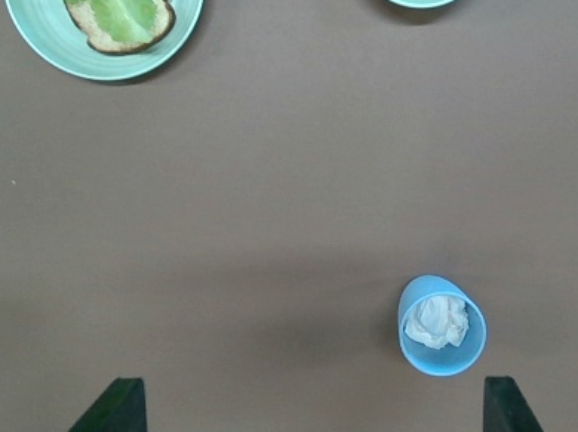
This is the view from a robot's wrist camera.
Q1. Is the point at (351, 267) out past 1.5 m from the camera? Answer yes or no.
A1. no

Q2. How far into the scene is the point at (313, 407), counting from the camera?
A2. 0.645 m

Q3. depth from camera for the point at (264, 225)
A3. 0.618 m

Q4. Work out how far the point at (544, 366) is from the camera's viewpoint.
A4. 0.610 m

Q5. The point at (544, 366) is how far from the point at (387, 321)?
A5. 0.179 m

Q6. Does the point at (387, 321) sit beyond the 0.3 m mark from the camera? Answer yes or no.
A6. yes

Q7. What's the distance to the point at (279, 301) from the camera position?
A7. 0.630 m

